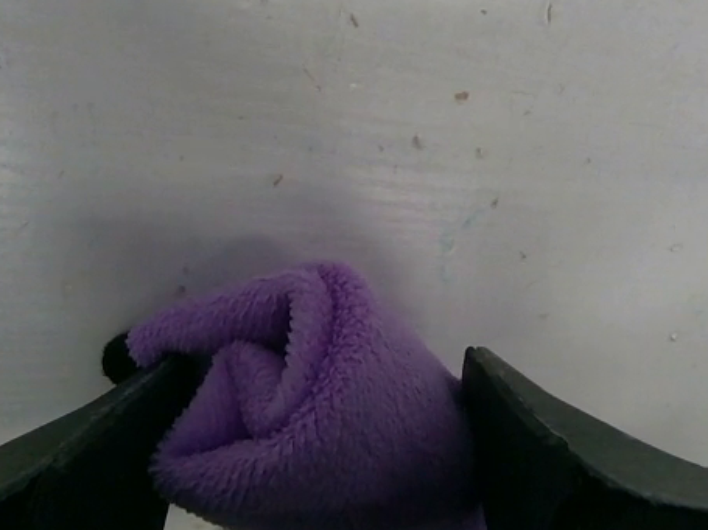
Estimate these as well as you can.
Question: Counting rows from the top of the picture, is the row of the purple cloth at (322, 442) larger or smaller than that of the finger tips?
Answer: Larger.

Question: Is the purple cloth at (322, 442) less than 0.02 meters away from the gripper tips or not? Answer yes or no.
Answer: No.

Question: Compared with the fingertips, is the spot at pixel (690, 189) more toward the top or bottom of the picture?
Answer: Top.

